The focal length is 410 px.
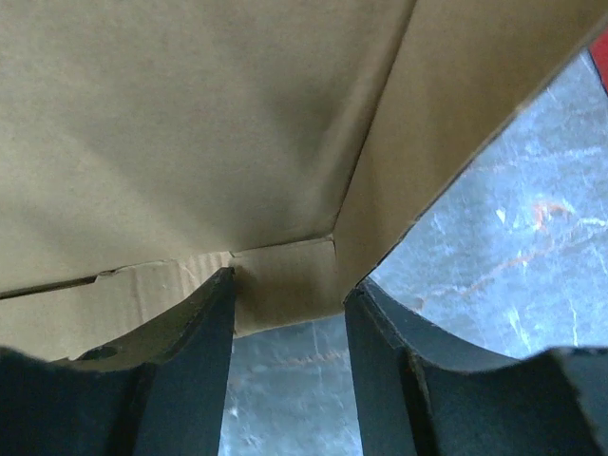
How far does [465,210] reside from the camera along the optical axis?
0.172 m

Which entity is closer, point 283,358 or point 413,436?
point 413,436

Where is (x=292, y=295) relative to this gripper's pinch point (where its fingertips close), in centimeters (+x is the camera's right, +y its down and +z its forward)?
(0.1, 0.8, 0.5)

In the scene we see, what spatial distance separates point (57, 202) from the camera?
0.094m

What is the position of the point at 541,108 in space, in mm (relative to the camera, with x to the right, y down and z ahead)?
(104, -53, 183)

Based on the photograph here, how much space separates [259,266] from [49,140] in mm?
90

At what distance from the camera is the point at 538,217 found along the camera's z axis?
6.93 inches

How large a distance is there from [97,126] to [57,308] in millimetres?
99

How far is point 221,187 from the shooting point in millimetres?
103

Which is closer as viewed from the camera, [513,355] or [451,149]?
[451,149]

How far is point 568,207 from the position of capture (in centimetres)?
17.8

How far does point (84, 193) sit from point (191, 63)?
4.8 centimetres

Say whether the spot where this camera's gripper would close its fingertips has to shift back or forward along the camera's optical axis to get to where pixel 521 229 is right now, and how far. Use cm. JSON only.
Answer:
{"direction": "forward", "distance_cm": 2.5}

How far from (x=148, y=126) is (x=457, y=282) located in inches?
5.36

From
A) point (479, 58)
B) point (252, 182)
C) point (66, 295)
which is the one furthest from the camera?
point (66, 295)

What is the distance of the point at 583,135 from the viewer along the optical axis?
0.184 metres

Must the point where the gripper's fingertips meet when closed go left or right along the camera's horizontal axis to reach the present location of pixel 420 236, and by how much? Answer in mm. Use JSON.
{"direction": "right", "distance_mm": 53}

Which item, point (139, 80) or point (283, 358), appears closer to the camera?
point (139, 80)

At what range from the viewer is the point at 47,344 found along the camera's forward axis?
142mm

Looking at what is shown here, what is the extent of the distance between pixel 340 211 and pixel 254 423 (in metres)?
0.085

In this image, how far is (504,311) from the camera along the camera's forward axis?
0.169m

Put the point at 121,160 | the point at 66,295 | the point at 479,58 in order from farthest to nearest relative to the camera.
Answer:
the point at 66,295 > the point at 121,160 > the point at 479,58

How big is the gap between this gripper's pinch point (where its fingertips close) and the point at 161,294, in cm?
4.6

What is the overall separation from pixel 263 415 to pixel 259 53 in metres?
0.131

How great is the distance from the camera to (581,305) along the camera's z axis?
0.174 metres

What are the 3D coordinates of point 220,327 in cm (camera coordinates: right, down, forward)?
(-2.4, 2.8, 11.6)

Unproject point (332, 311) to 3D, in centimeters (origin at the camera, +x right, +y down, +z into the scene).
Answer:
(1.1, 3.2, 15.7)
